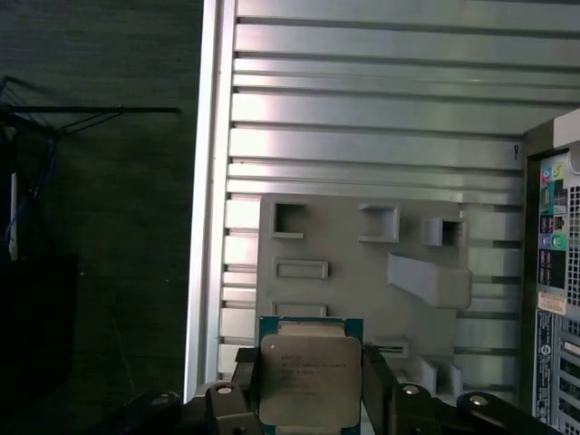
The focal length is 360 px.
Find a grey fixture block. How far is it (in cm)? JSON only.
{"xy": [444, 285], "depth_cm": 25.0}
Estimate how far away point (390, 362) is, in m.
0.39
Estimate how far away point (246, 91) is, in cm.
40.7
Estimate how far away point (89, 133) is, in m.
1.27
